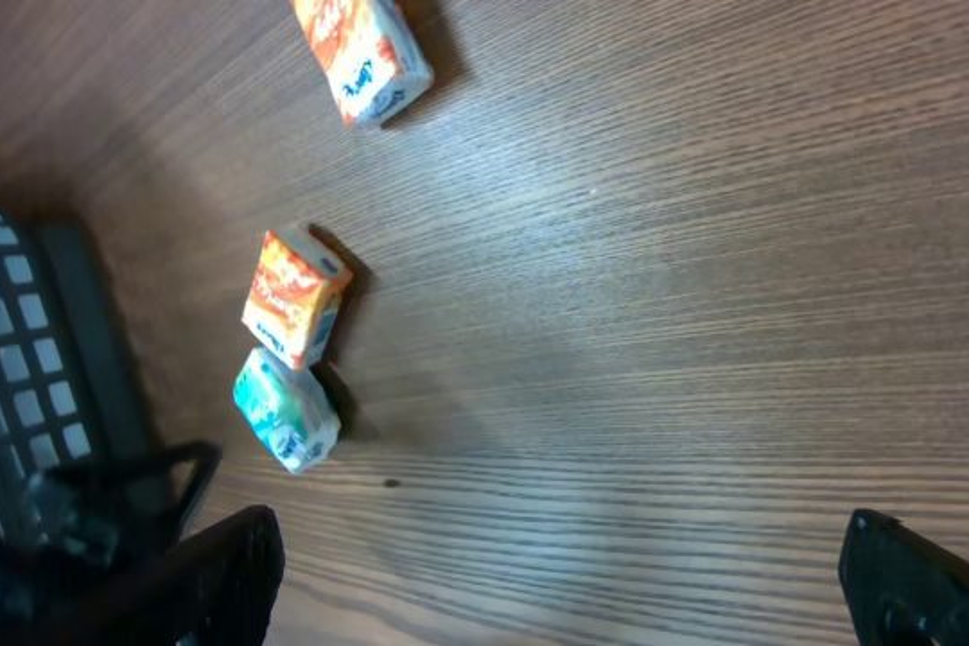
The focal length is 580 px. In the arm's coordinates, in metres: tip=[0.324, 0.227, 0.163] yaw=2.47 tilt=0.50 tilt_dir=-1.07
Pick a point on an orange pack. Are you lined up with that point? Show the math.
Orange pack: pixel (302, 279)
Spot straight below the gripper: (750, 320)
Gap right in the picture ≈ -0.237 m
Gap up in the picture ≈ 0.003 m
Picture right, in the arm's axes = (cos(yaw), sin(yaw)) = (cos(2.47), sin(2.47)) = (-0.783, 0.622)
Picture up, in the arm's axes = (-sin(yaw), cos(yaw)) = (-0.622, -0.783)
Move = gap right × picture right + gap up × picture up = -0.237 × (-0.783, 0.622) + 0.003 × (-0.622, -0.783) = (0.184, -0.150) m
New position = tip + move = (0.324, 0.227) + (0.184, -0.150) = (0.508, 0.077) m
Length of the move = √(0.184² + (-0.150)²) = 0.237 m
Lined up (within 0.02 m)? 0.237 ≥ 0.02, so no
